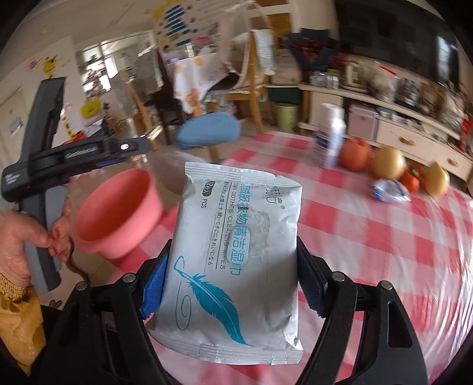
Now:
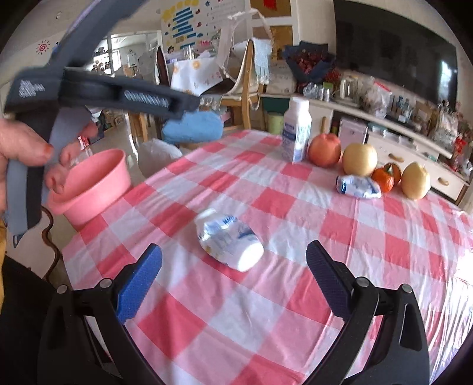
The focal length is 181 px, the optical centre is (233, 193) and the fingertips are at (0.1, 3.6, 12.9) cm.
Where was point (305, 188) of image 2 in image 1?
[344, 197]
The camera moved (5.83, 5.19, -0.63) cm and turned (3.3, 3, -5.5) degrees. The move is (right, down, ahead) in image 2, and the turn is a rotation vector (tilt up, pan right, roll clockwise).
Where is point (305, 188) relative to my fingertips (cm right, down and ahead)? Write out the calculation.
In image 1: (344, 197)
Lens distortion: too large to triangulate
Estimated depth ≈ 30.4 cm
Right of the camera ≈ 12.8 cm
Down from the camera ≈ -0.8 cm
Offset = (right, down, depth) - fingertips = (12.8, -0.8, 30.4) - (0.1, 3.6, 12.9) = (12.7, -4.4, 17.5) cm
Between the fingers? no
